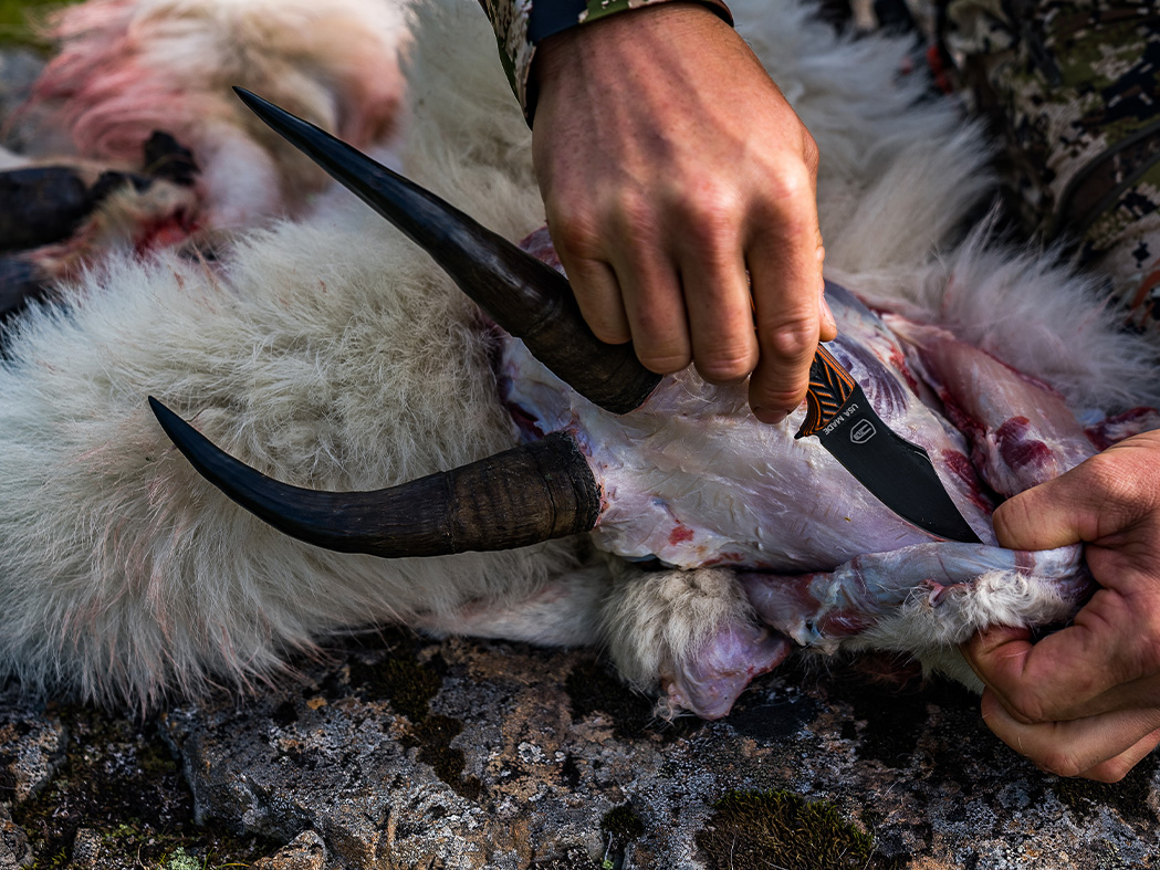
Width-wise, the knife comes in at 2.3 cm.
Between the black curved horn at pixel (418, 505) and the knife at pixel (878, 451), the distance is 18.2 cm.
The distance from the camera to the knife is 44.8 cm.
